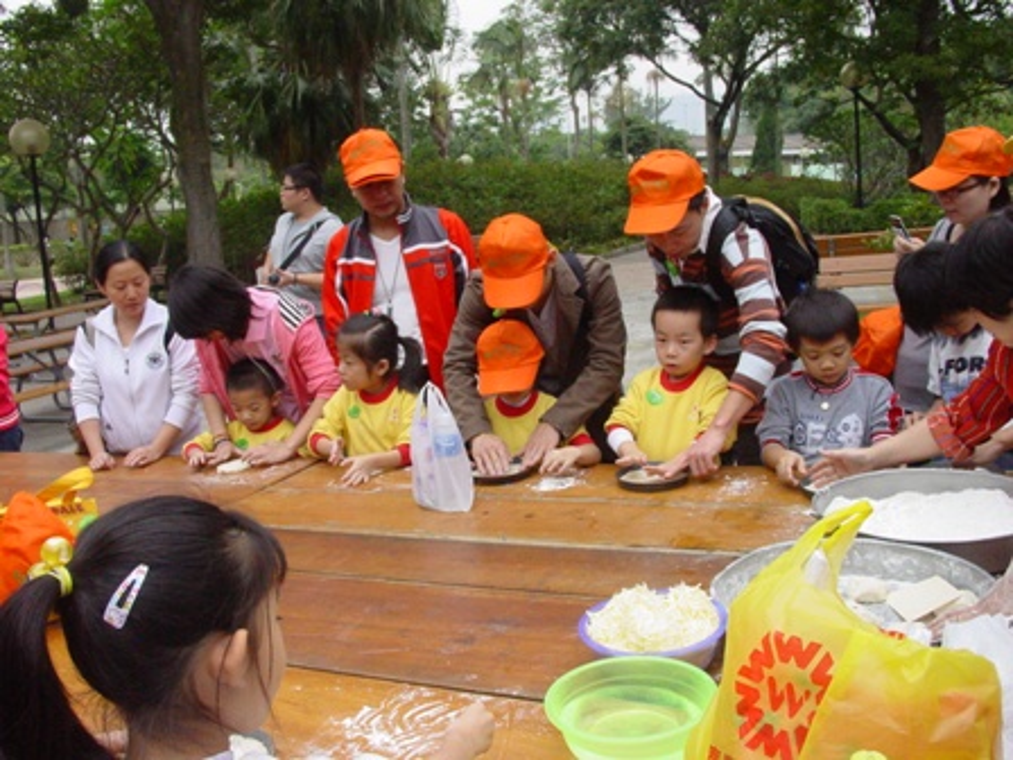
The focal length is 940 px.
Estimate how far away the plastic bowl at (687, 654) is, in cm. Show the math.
Edge pixels: (577, 633), (724, 635)
Real size ≈ 23.2 cm
Size in pixels = √((724 - 577)² + (635 - 633)²) = 147 px
Depth = focal length · real size / size in pixels = 940 · 23.2 / 147 = 148.4 cm
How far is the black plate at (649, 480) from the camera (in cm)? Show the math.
Edge pixels: (617, 477), (687, 482)
Real size ≈ 18.8 cm
Size in pixels = √((687 - 617)² + (482 - 477)²) = 70 px
Depth = focal length · real size / size in pixels = 940 · 18.8 / 70 = 252.5 cm
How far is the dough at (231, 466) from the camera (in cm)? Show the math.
Edge pixels: (216, 472), (248, 463)
Real size ≈ 11.8 cm
Size in pixels = √((248 - 216)² + (472 - 463)²) = 33 px
Depth = focal length · real size / size in pixels = 940 · 11.8 / 33 = 336.1 cm
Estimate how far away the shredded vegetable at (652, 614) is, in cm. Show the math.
Edge pixels: (586, 621), (719, 619)
Real size ≈ 21.9 cm
Size in pixels = √((719 - 586)² + (621 - 619)²) = 133 px
Depth = focal length · real size / size in pixels = 940 · 21.9 / 133 = 154.8 cm
